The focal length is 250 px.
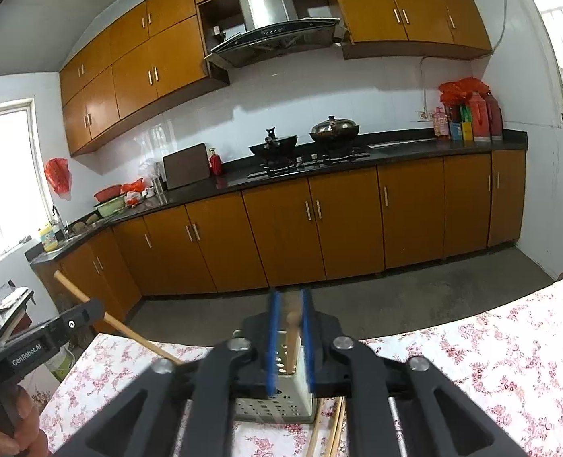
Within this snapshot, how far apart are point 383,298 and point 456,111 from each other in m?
1.485

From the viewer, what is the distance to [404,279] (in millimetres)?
1402

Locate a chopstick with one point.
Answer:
[292,348]

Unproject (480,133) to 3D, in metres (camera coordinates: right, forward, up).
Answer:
(1.348, 1.185, 0.666)

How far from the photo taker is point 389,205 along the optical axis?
4.254ft

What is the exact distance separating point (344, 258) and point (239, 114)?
130.0 cm

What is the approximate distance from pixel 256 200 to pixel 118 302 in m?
1.330

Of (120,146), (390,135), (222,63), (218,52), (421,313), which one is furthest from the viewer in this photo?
(120,146)

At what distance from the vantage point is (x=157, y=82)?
53.03 inches

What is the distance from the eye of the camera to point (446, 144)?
128.0cm

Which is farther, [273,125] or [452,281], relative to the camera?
[273,125]

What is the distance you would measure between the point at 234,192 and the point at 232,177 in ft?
0.883

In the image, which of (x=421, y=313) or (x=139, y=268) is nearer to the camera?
(x=421, y=313)

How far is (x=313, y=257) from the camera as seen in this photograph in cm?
148.3

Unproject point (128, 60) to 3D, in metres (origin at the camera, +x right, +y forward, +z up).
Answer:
(-1.165, 1.280, 1.280)

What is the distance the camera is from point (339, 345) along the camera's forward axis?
0.229ft

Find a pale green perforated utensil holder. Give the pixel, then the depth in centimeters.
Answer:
[278,406], 24.4 centimeters

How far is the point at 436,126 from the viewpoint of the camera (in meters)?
1.482

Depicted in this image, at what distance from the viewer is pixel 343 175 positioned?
1273 mm
